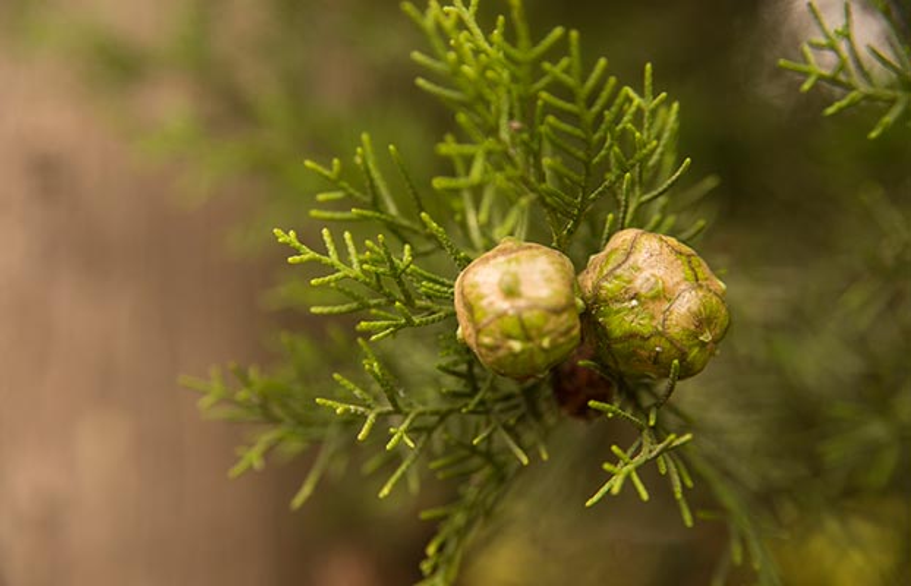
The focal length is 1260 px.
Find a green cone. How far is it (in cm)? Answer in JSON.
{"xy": [652, 305], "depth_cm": 24.3}
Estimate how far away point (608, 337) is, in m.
0.248
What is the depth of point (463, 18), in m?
0.258
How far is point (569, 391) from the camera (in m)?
0.277
